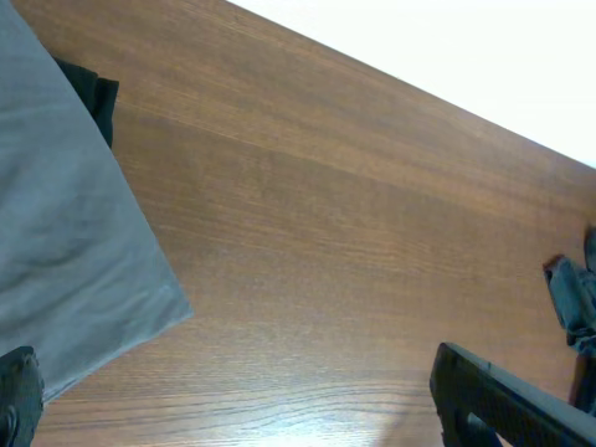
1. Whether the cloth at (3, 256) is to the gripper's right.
no
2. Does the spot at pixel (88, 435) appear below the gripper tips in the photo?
yes
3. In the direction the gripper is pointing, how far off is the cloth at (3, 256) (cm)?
12.4
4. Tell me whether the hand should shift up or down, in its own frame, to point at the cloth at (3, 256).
down
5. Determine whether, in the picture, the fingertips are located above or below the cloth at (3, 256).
below
